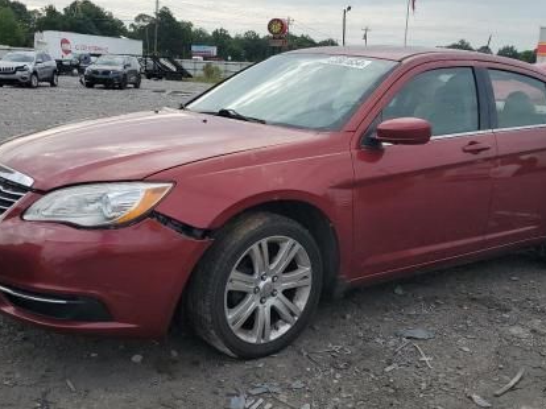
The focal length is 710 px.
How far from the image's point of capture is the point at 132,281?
126 inches

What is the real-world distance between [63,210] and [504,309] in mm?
2859

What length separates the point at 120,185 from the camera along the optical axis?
326 cm

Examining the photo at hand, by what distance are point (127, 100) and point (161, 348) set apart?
21.0 m

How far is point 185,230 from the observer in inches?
129

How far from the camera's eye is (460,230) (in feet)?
14.7

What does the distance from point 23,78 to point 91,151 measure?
88.0ft

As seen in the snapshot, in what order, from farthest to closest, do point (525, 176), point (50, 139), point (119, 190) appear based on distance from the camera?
point (525, 176)
point (50, 139)
point (119, 190)

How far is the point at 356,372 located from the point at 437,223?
1.19 m

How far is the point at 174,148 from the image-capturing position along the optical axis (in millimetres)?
3567

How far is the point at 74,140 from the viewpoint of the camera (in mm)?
3811

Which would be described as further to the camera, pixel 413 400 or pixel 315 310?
pixel 315 310

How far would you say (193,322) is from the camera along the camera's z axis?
353 centimetres

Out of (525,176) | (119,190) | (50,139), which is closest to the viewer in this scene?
(119,190)

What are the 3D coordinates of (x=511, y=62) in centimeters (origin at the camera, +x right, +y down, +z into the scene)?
(172, -103, 509)

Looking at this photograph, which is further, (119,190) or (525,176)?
(525,176)

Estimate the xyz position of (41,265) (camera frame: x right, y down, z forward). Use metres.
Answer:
(-1.00, 0.27, 3.14)

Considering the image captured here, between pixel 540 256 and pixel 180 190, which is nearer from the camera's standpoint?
pixel 180 190

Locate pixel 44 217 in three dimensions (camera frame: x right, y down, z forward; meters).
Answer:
(-1.02, 0.06, 3.23)

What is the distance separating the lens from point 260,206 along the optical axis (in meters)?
3.60

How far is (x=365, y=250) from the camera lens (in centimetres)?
399

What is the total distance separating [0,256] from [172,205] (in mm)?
787

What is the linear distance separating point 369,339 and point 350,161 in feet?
3.32
